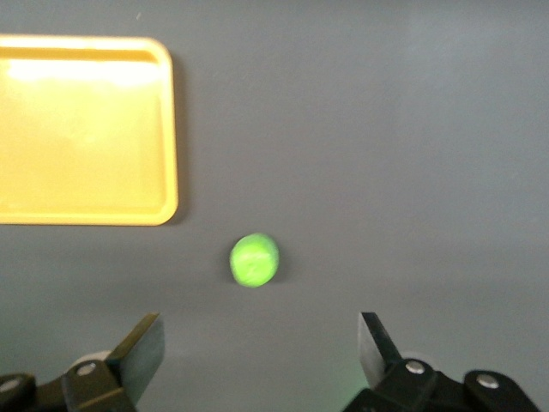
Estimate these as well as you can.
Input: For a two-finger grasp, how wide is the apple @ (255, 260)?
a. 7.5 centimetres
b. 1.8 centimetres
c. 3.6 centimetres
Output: a.
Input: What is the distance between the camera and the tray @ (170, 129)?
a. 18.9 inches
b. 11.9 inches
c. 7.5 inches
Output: a.
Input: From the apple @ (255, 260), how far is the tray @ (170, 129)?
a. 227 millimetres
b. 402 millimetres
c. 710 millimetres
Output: a.
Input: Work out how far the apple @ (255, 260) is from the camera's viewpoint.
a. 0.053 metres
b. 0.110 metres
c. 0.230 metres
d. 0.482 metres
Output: d.
